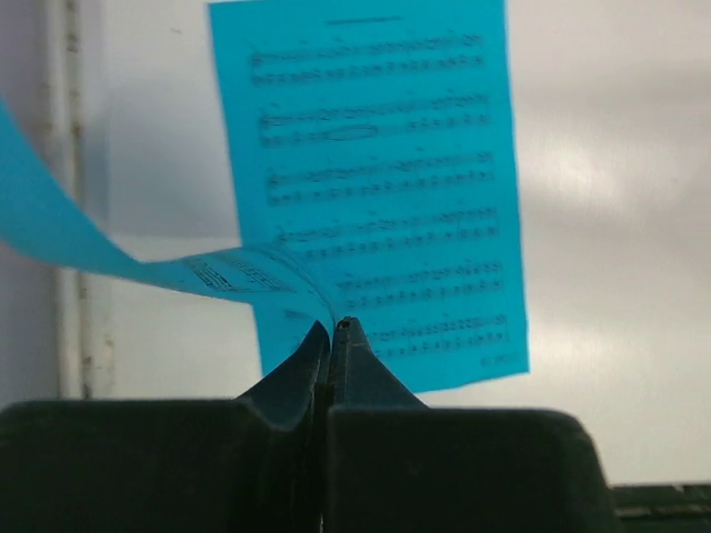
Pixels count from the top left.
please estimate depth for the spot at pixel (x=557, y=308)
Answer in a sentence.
The depth is 34.6 cm.

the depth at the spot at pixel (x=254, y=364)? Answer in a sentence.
That's 32.7 cm.

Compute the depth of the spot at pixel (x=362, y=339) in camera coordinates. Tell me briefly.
Depth: 11.9 cm.

